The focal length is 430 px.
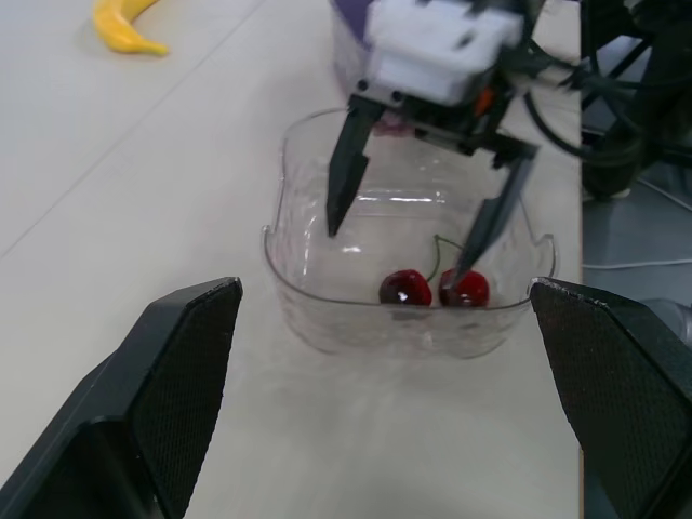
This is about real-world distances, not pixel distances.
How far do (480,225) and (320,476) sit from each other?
0.154m

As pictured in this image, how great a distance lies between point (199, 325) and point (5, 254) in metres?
0.305

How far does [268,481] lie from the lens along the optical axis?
21.1 centimetres

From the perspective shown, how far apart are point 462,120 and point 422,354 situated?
13.5 cm

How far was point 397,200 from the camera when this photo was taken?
329 millimetres

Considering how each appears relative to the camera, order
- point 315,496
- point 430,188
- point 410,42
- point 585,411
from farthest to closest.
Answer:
point 430,188 → point 315,496 → point 410,42 → point 585,411

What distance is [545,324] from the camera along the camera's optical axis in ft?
0.309

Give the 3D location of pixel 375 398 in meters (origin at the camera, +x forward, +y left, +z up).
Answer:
(0.239, -0.015, -0.078)

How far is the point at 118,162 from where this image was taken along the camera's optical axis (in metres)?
0.350

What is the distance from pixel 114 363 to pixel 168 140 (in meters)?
0.349

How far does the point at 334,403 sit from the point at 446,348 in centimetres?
7.5

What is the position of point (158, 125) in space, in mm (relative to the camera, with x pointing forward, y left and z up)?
(380, 171, 119)

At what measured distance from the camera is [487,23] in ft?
0.479

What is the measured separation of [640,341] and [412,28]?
4.80 inches

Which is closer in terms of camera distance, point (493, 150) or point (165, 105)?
point (493, 150)

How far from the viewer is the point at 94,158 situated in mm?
354

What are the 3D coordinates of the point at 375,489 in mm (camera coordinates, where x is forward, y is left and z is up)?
(211, -14, -115)

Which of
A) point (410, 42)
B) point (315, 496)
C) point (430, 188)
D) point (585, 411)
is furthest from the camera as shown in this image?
point (430, 188)

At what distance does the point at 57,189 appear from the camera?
332 mm

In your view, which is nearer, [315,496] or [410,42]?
[410,42]

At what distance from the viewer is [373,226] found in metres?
0.312

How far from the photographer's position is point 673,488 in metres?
0.061

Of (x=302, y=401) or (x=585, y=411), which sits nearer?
(x=585, y=411)
